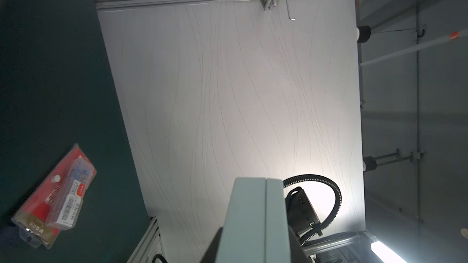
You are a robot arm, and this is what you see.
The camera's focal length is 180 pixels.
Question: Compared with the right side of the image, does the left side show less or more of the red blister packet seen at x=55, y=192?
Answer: More

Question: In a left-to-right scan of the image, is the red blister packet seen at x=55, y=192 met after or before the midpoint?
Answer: Before

